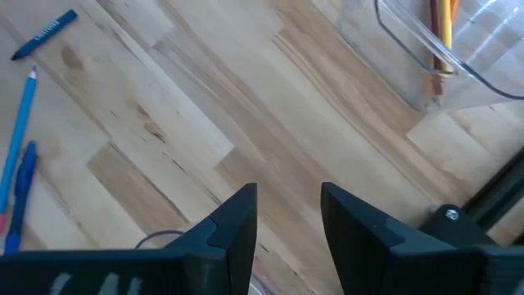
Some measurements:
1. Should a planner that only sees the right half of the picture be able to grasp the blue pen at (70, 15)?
No.
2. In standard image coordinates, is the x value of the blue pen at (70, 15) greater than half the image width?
No.
